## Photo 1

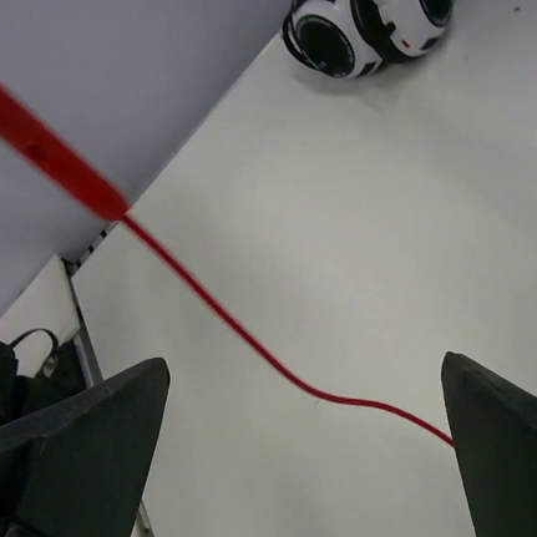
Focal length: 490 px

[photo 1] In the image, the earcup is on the right.
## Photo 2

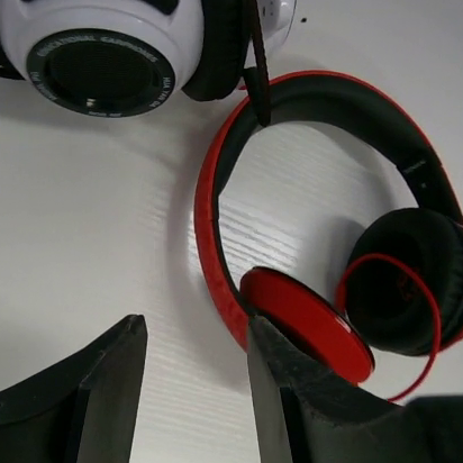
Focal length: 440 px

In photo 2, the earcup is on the right.
